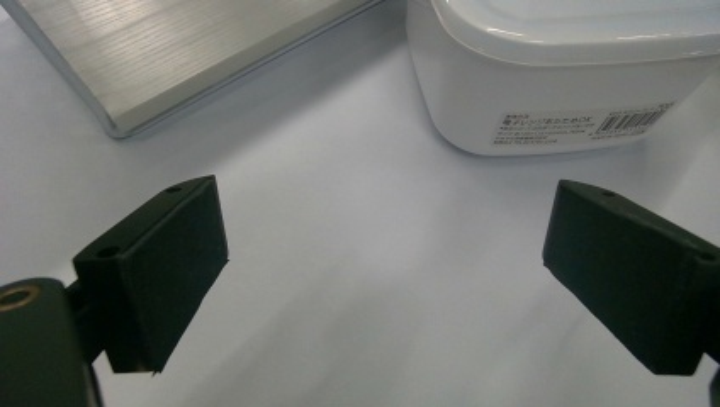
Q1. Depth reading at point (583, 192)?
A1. Around 3.3 inches.

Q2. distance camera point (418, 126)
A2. Around 7.2 inches.

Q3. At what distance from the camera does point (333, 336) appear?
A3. Around 5.0 inches.

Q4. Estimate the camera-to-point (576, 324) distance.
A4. Around 5.1 inches.

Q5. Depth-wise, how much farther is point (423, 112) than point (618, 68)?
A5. Around 2.4 inches.

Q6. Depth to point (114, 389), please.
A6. Around 4.5 inches.

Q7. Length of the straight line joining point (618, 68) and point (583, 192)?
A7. Around 2.8 inches.

